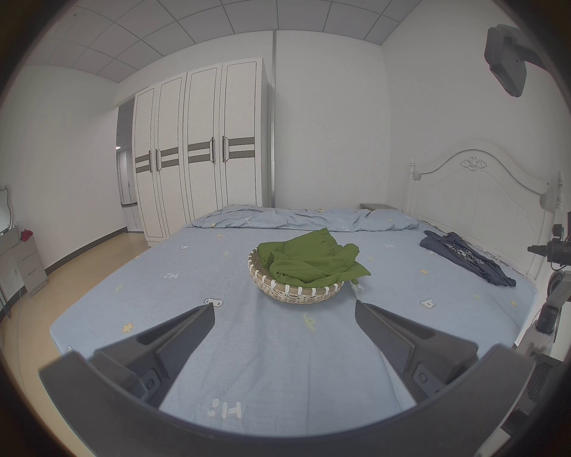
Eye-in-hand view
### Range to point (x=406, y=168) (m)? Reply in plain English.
The scene depth at point (x=406, y=168) is 1.38 meters.

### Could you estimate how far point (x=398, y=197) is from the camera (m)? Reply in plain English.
The estimated depth of point (x=398, y=197) from the camera is 1.60 meters.

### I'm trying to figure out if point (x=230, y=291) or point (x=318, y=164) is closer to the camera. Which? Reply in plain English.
In the comparison between point (x=230, y=291) and point (x=318, y=164), the closer to the camera is point (x=230, y=291).

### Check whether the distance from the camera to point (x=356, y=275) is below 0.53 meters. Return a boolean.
true

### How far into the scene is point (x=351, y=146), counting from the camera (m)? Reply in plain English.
Point (x=351, y=146) lies at roughly 1.70 meters from the camera.

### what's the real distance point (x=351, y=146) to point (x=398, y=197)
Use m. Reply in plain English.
The straight-line distance between point (x=351, y=146) and point (x=398, y=197) is 0.86 meters.

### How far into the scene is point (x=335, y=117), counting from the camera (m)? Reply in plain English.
The estimated depth of point (x=335, y=117) from the camera is 1.59 meters.

